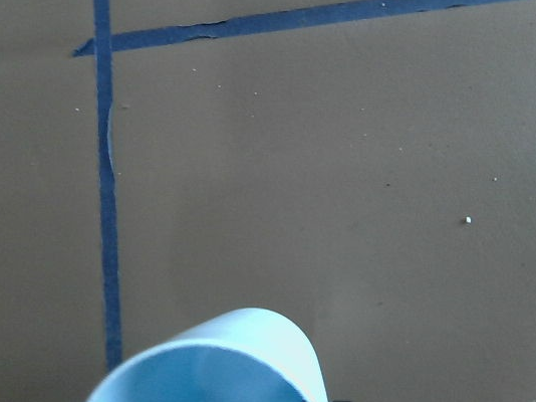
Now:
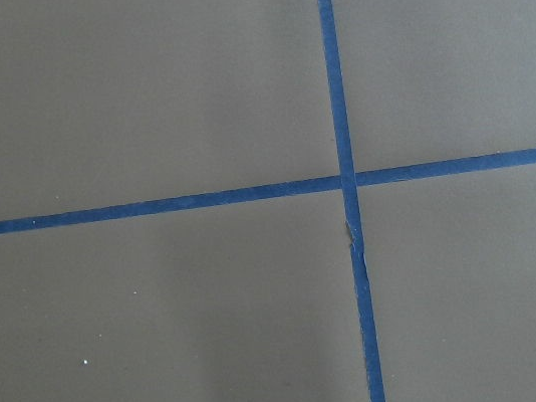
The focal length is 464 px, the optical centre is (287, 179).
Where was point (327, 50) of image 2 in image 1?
out of view
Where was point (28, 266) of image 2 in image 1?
[371, 75]
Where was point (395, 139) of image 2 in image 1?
out of view
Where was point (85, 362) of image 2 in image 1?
[468, 220]
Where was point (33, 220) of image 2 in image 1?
[382, 6]
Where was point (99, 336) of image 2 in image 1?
[490, 182]
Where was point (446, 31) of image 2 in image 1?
out of view
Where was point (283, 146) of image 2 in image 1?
out of view
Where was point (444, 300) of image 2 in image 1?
out of view
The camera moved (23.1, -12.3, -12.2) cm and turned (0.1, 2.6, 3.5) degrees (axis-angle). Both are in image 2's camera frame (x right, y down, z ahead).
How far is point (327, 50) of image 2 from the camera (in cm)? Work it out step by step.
In image 1: out of view, so can't triangulate
Estimated depth ≈ 33.9 cm
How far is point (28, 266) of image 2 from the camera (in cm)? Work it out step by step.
In image 1: (371, 75)
Lens distortion: small
Corrected for the turn = (371, 75) rotated by (-0.1, -2.6, -3.5) degrees = (343, 72)
Shift in x = 343 − 28 = 315 px
Pixels from centre = 343 − 287 = 56 px
Depth = (focal length × move right − pixels from centre × move ahead) / shift = (464 × 23.1 − 56 × (-12.2)) / 315 = (10718.4 − (-683.2)) / 315 = 11401.6 / 315 = 36.2 cm
